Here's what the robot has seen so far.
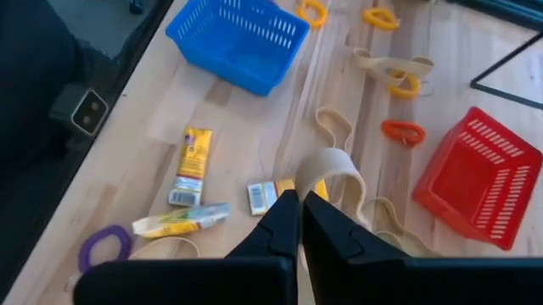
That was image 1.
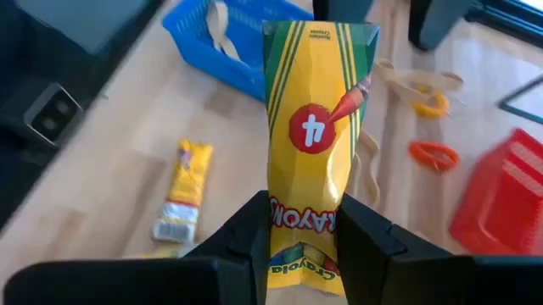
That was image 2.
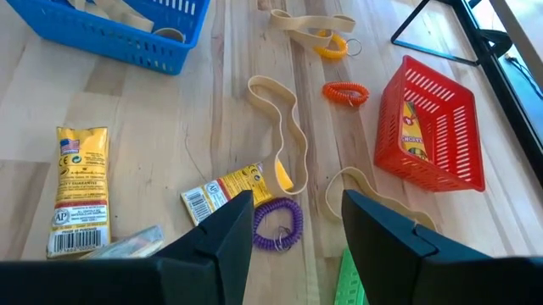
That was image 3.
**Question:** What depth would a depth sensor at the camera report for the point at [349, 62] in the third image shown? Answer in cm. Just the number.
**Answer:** 39.4

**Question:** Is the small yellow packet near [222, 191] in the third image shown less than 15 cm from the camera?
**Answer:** Nope.

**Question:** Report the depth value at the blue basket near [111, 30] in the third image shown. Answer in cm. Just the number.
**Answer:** 22.6

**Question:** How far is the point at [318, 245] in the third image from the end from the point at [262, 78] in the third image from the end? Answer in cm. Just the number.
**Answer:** 28.1

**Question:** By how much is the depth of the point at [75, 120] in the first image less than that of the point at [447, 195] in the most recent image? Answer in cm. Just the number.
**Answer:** 5.8

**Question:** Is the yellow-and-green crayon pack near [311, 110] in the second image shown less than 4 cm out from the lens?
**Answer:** Nope.

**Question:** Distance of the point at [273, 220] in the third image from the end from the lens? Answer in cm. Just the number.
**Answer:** 7.6

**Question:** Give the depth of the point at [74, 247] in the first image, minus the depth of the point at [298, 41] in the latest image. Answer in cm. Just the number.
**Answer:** -8.1

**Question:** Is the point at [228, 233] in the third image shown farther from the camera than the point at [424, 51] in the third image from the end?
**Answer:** Nope.

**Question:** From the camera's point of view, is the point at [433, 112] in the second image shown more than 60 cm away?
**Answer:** Nope.

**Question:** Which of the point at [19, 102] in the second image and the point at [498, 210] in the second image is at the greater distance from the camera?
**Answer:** point at [498, 210] in the second image

